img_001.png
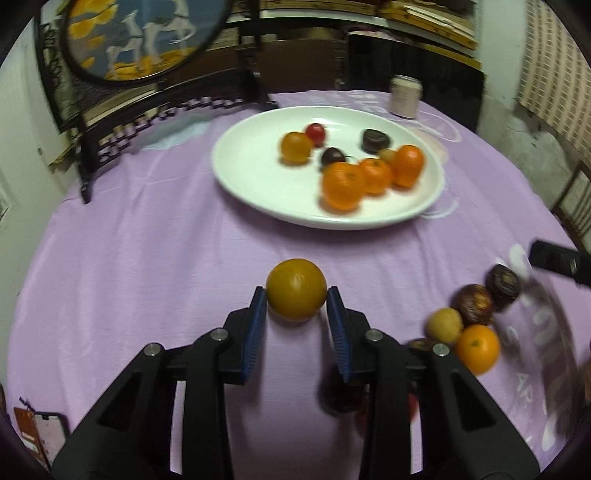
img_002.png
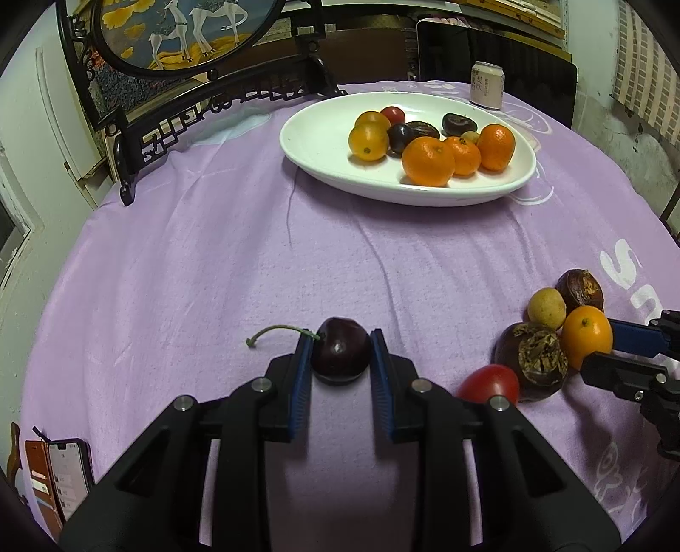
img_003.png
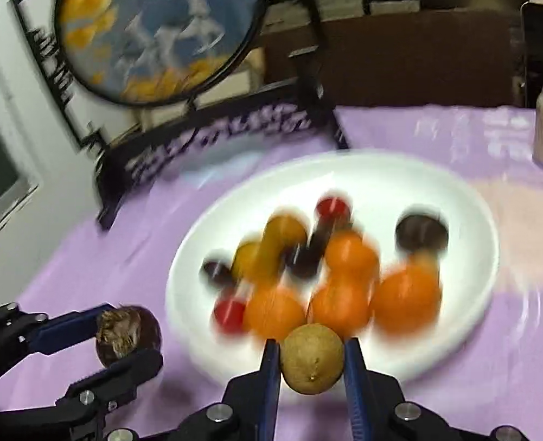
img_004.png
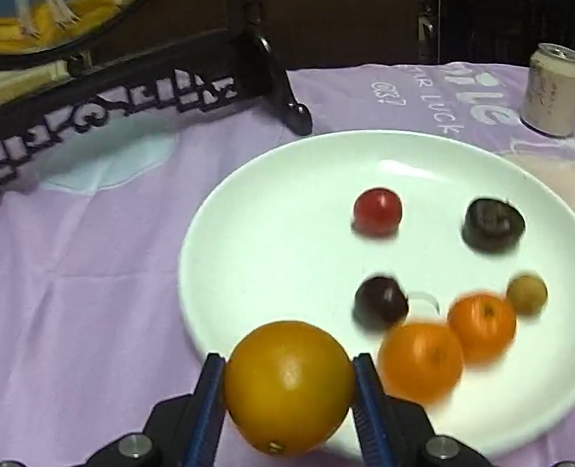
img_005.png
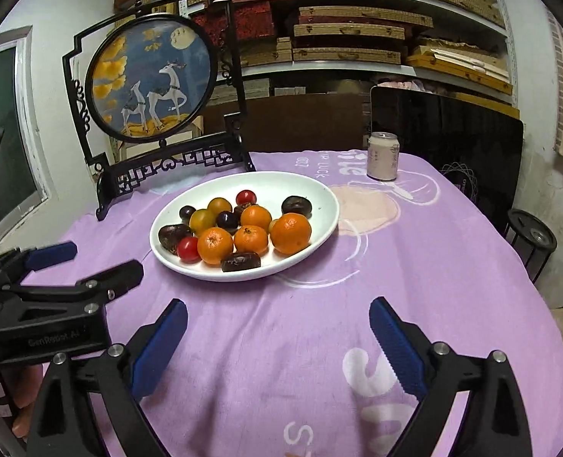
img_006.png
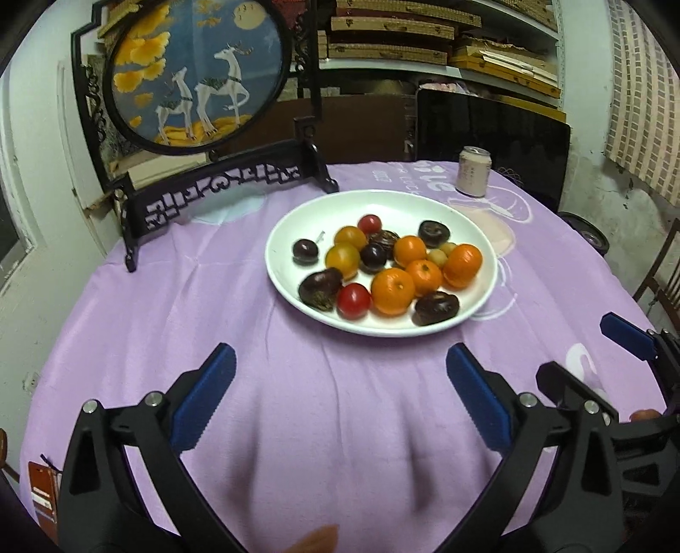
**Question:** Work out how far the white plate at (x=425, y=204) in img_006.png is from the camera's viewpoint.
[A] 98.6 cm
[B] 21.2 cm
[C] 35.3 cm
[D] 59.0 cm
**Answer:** [C]

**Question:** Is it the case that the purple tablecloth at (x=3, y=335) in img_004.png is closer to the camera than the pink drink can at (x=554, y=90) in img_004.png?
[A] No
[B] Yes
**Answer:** [B]

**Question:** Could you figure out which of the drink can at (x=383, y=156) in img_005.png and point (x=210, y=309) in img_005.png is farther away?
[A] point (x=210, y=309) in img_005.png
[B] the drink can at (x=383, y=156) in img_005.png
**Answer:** [B]

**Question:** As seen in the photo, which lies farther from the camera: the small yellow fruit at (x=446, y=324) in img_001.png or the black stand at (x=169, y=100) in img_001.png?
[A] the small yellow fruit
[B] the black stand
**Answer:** [B]

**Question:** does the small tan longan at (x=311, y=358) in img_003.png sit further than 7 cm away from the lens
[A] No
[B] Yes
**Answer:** [B]

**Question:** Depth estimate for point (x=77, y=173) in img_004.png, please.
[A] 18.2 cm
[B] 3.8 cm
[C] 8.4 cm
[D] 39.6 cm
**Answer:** [D]

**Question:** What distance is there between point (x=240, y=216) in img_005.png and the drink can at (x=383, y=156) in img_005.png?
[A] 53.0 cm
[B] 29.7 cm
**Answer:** [B]

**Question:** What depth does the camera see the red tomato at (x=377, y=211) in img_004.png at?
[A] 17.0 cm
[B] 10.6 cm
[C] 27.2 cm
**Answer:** [C]

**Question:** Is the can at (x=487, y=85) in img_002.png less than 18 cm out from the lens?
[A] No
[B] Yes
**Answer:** [A]

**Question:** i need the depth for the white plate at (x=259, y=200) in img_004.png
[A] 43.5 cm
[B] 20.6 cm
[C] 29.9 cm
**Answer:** [C]

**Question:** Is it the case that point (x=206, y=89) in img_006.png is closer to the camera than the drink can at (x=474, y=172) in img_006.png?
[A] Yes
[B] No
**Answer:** [A]

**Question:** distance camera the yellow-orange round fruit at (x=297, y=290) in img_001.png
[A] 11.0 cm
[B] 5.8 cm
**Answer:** [A]

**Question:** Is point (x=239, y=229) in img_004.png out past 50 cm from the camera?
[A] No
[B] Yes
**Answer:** [A]

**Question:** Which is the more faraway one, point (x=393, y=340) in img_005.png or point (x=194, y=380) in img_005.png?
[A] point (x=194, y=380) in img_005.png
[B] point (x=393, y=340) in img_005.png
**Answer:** [A]

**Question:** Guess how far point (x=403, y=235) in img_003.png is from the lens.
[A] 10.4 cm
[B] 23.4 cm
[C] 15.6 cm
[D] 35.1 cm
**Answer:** [B]

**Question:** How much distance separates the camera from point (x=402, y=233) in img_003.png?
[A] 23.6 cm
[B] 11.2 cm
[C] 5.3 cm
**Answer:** [A]

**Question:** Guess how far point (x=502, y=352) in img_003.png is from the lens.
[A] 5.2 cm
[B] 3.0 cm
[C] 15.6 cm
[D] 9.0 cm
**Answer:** [C]

